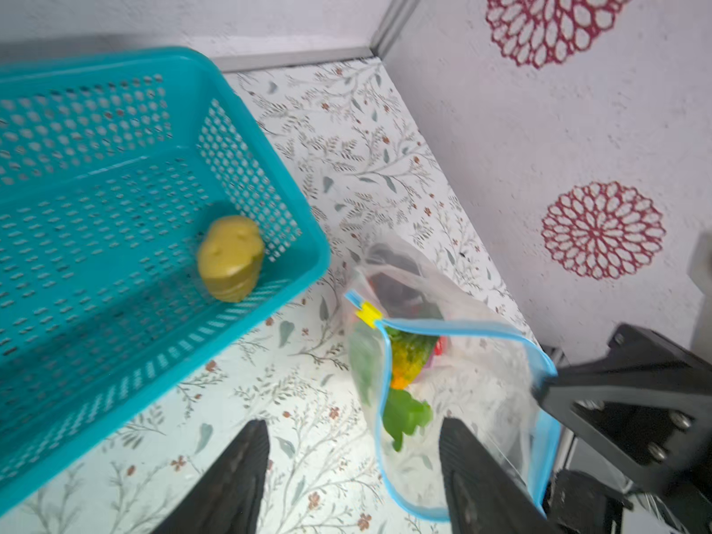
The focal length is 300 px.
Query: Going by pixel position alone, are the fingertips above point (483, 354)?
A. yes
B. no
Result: B
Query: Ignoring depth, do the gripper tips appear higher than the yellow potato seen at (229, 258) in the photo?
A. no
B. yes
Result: A
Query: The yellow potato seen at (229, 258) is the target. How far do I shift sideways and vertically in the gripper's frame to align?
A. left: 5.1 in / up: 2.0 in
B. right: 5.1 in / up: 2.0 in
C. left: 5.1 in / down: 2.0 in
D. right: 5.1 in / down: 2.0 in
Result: C
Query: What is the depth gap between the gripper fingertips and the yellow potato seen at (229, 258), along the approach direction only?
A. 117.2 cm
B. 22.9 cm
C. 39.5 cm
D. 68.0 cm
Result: B
